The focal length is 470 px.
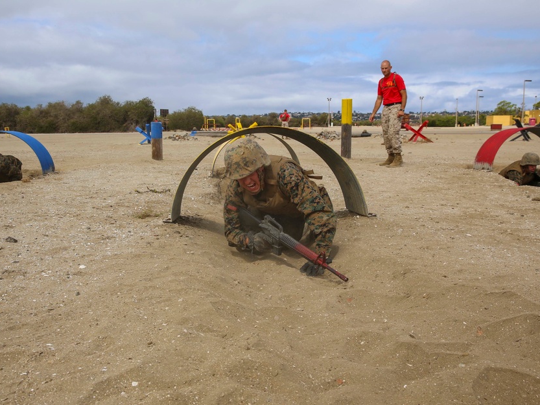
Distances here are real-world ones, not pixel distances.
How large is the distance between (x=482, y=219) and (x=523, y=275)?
196cm

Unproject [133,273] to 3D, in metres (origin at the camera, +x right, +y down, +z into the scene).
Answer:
(-1.04, 0.53, 3.57)

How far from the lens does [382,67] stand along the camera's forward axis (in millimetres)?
9515

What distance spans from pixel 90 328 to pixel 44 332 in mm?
259

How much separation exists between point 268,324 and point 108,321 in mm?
955

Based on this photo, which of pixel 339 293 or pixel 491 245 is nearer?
pixel 339 293

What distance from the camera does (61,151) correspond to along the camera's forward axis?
15.0 m

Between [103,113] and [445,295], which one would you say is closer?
[445,295]

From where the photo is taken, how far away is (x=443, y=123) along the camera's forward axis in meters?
52.9

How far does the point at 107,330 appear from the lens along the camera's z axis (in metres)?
2.71

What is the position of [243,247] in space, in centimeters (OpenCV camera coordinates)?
(-24, 42, 435)

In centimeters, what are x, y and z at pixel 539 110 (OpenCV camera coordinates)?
(3661, -1253, 6505)

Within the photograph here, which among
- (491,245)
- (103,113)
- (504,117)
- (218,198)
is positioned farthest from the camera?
(504,117)

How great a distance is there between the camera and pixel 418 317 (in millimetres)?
2995

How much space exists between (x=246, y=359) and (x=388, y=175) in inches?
274

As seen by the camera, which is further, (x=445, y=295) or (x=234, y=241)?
(x=234, y=241)

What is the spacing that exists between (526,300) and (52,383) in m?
2.73

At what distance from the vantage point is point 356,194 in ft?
17.9

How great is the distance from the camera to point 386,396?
2.19m

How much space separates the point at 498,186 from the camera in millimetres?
7234

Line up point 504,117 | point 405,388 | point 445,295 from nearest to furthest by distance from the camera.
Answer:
point 405,388
point 445,295
point 504,117

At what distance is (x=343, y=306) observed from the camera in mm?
3229

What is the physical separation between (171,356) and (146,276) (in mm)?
1189
